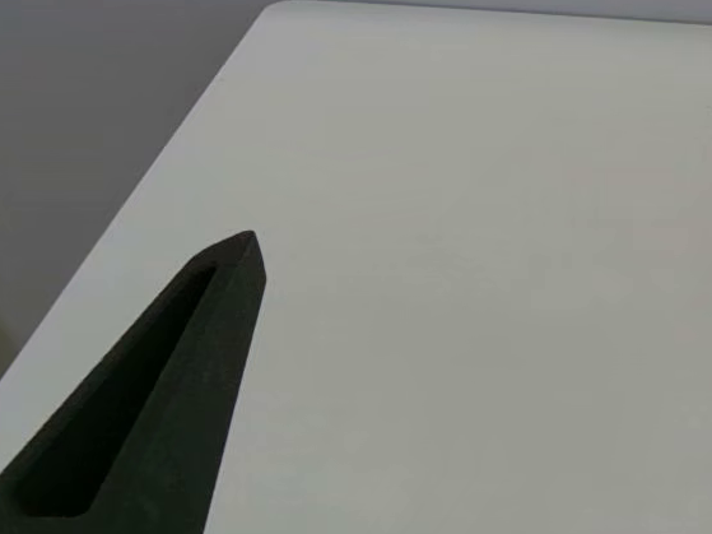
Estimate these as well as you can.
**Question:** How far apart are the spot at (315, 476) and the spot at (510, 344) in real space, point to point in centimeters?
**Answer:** My estimate is 11.5 cm.

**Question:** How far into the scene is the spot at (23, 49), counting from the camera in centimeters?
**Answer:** It's 85.6 cm away.

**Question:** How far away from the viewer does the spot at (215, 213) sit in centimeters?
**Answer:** Roughly 49.8 cm from the viewpoint.

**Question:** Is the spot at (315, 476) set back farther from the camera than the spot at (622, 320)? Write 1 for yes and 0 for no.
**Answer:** 0

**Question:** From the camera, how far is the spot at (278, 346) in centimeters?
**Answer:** 41.2 cm.

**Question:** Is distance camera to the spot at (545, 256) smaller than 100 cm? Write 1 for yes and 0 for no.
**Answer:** 1

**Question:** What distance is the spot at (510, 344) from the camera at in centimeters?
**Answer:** 40.0 cm.

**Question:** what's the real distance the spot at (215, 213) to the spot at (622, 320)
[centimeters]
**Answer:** The distance is about 23.9 cm.

